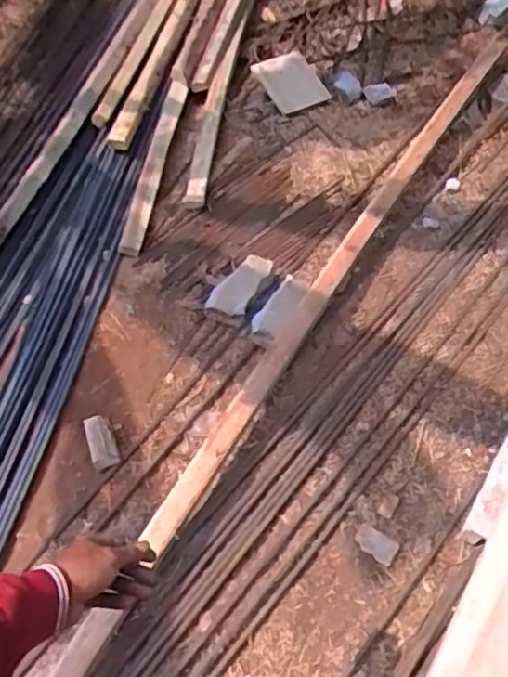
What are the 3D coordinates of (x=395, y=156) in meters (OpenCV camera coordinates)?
(0.434, -0.558, 1.995)

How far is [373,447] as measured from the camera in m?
1.562

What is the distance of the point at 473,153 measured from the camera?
2.036 m

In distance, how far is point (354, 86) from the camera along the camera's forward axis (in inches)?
86.26

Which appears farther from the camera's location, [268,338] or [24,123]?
[24,123]

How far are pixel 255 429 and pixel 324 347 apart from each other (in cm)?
30.5

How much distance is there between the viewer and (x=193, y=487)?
136.8 centimetres

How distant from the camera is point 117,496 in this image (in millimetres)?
1506

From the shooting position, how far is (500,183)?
1.981 metres

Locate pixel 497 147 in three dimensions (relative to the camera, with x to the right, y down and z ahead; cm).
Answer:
(77.4, -60.7, 205.7)

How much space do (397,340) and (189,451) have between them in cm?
61.5

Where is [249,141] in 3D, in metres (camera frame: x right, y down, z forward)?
(-0.014, -0.620, 2.064)

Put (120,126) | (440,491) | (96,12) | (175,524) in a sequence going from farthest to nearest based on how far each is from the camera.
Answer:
(96,12) → (120,126) → (440,491) → (175,524)

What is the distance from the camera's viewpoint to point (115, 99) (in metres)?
1.895

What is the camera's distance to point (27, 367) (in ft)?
5.299

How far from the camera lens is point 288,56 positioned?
2.190 m

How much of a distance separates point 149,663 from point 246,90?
169.5 cm

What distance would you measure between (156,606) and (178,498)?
0.768 feet

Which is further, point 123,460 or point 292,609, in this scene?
point 123,460

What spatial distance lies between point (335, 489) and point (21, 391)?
0.788 m

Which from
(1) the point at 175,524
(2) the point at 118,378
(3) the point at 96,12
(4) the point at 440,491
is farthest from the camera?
(3) the point at 96,12

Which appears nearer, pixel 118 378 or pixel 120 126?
pixel 118 378

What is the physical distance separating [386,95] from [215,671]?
1814mm
